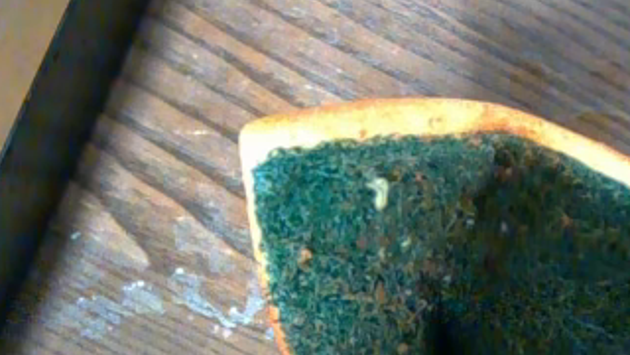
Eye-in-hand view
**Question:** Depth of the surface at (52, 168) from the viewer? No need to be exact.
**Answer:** 19 centimetres.

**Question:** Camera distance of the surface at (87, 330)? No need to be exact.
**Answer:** 20 centimetres.

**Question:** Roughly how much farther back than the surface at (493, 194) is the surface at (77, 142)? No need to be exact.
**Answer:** 13 centimetres.

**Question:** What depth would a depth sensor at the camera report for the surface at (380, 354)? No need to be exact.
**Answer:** 7 centimetres.

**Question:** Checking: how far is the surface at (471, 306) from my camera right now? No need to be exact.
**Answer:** 7 centimetres.

